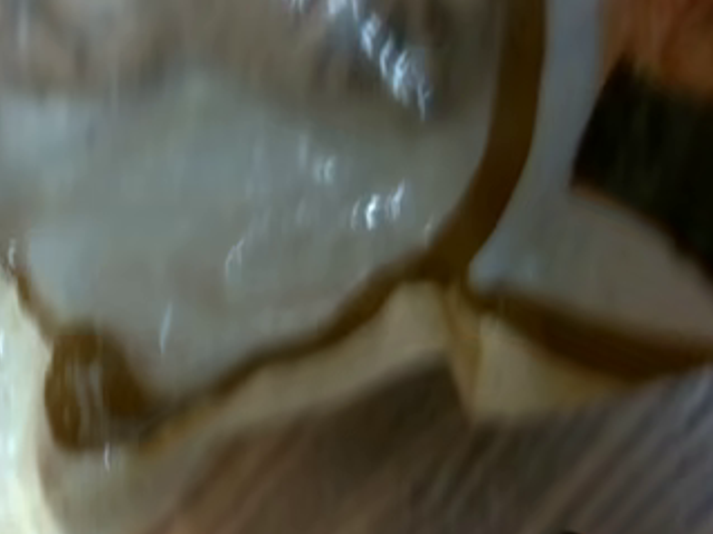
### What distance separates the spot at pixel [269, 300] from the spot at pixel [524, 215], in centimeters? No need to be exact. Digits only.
4

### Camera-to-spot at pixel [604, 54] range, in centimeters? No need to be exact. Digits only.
10

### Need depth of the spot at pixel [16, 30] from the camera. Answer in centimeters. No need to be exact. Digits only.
12

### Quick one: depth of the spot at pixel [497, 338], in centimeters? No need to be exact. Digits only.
12

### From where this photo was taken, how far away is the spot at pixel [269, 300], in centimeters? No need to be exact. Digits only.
13

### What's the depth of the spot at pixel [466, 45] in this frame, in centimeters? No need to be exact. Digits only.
11

